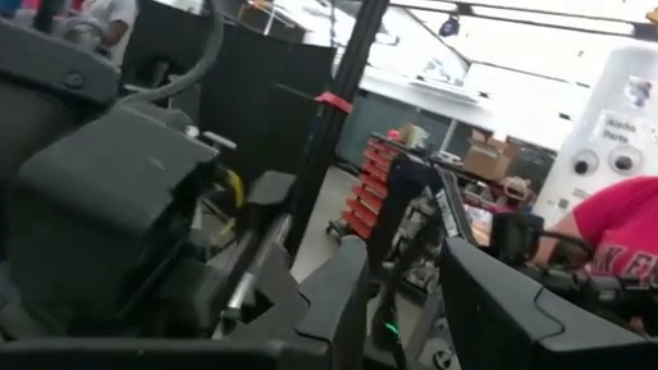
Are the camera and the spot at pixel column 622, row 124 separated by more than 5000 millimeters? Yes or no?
No.
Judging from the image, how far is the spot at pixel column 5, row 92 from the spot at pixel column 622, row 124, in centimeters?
315.4
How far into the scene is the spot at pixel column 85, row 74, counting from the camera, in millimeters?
167
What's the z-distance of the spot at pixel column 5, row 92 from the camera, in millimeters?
158
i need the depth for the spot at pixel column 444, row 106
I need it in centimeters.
469.0
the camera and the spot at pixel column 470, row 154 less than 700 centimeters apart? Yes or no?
Yes.
